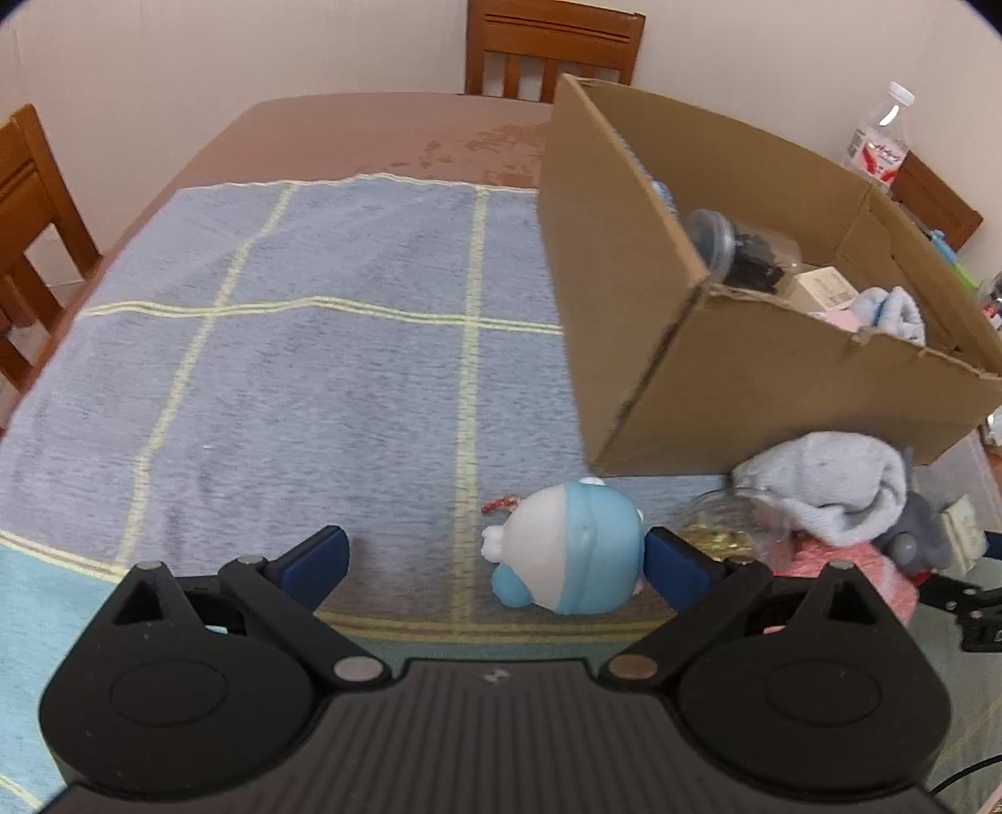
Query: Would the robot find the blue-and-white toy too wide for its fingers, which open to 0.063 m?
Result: no
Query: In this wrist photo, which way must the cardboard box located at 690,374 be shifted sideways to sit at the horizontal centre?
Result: left
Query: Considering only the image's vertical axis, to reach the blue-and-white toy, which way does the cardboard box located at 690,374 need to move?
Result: down
